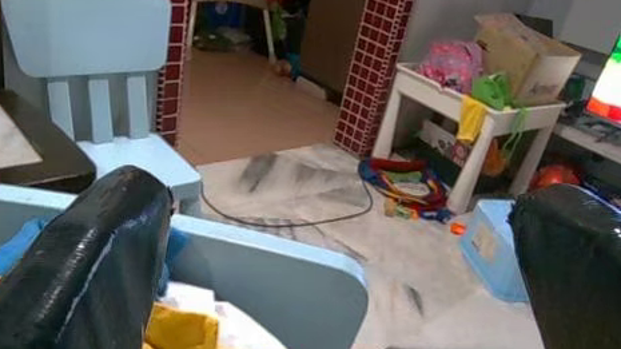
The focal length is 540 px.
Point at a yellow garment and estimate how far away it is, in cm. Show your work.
Location: (470, 107)
Edge pixels: (468, 142), (475, 99)
Apparent size = sqrt((475 - 468)^2 + (142 - 99)^2) = 44 px
Physical size ≈ 14.3 cm
Depth = focal length * physical size / apparent size = 540 * 14.3 / 44 = 175.5 cm
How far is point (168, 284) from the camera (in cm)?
39.7
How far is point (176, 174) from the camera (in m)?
1.203
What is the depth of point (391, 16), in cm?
188.9
